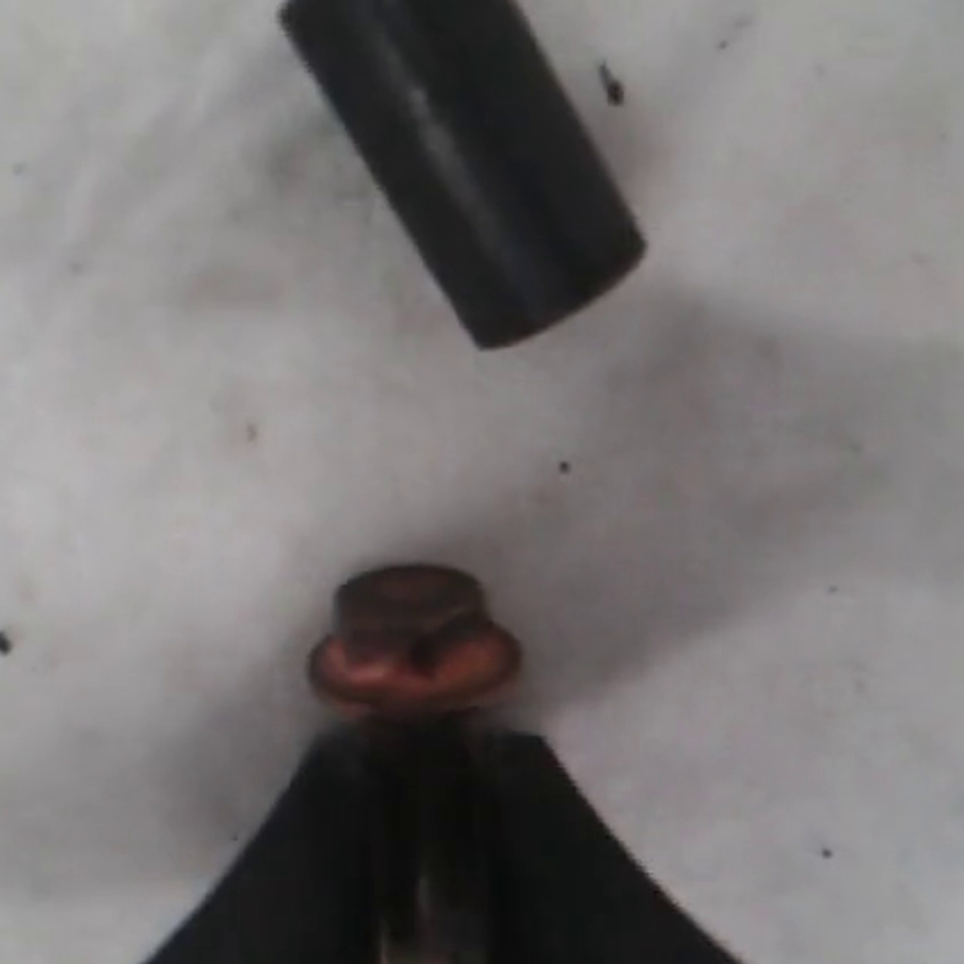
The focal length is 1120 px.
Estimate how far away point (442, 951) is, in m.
0.109
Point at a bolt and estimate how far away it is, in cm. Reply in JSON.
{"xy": [414, 654], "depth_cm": 10.5}
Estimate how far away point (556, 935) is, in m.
0.079
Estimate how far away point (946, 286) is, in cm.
12.5
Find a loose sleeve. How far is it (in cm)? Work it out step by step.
Location: (462, 163)
Endpoints: (382, 186), (555, 80)
Apparent size = √((555 - 382)² + (186 - 80)²) = 203 px
True size ≈ 1.8 cm
Depth = focal length · true size / apparent size = 1120 · 1.8 / 203 = 9.9 cm
